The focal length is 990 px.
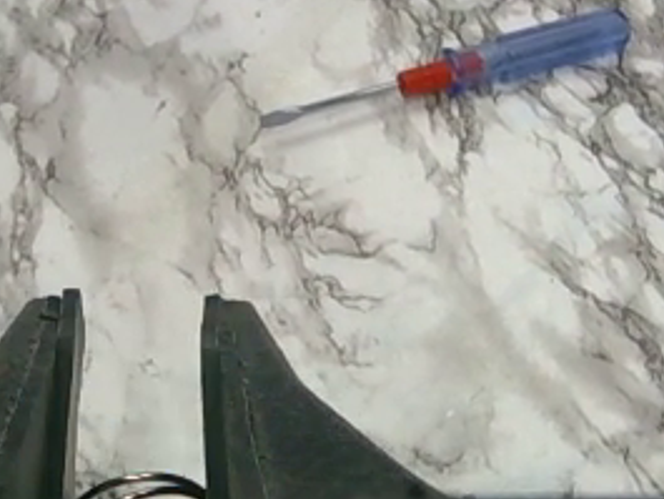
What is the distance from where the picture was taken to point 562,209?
1.520 feet

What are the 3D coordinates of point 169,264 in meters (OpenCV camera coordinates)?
(-0.076, 0.007, 0.450)

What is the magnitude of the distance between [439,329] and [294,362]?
63 millimetres

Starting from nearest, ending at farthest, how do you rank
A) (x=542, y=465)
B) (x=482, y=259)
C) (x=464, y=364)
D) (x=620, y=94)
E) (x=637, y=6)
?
(x=542, y=465) < (x=464, y=364) < (x=482, y=259) < (x=620, y=94) < (x=637, y=6)

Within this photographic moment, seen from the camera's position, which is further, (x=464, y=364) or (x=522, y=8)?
(x=522, y=8)

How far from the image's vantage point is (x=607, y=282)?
0.440m

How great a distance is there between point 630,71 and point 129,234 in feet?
0.863

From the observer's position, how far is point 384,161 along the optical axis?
18.97 inches

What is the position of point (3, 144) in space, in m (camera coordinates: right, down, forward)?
(-0.172, -0.055, 0.496)

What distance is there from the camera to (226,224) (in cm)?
46.3

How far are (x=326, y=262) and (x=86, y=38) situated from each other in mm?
206

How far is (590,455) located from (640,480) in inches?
0.75

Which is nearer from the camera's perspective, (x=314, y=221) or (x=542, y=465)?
(x=542, y=465)

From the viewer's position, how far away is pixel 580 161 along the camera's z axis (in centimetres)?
47.9

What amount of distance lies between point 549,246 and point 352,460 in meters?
0.378

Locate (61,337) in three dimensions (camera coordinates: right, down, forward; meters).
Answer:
(-0.034, 0.011, 0.119)

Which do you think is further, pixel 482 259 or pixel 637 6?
pixel 637 6

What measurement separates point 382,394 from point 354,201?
100 mm

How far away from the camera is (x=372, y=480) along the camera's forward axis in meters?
0.081

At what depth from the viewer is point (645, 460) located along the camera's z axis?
1.292ft

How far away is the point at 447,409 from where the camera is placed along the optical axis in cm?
40.7

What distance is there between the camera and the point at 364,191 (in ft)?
1.548

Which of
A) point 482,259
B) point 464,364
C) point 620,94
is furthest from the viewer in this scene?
point 620,94
